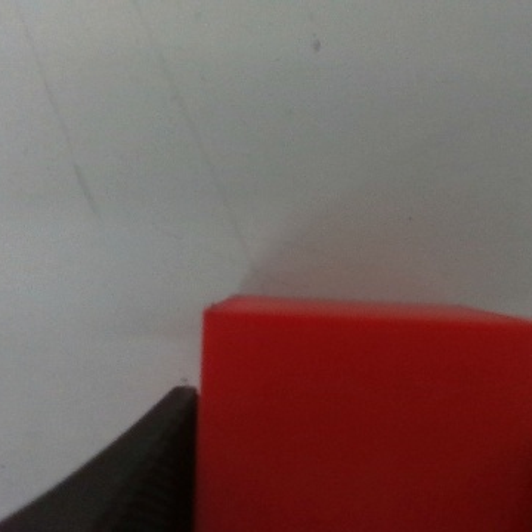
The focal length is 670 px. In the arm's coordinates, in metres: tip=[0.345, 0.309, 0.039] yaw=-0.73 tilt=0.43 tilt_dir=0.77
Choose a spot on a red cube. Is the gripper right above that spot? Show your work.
Red cube: pixel (373, 414)
Spot straight below the gripper: (355, 442)
Offset right in the picture ≈ 0.000 m
Offset up in the picture ≈ 0.008 m
Picture right, in the arm's axes = (cos(yaw), sin(yaw)) = (cos(-0.73), sin(-0.73)) = (0.745, -0.667)
Picture up, in the arm's axes = (-sin(yaw), cos(yaw)) = (0.667, 0.745)
Move = offset right × picture right + offset up × picture up = 0.000 × (0.745, -0.667) + 0.008 × (0.667, 0.745) = (0.005, 0.006) m
Target = tip + move = (0.345, 0.309) + (0.005, 0.006) = (0.350, 0.315) m
Distance to move = √(0.005² + 0.006²) = 0.008 m
Lined up (within 0.02 m)? 0.008 < 0.02, so yes
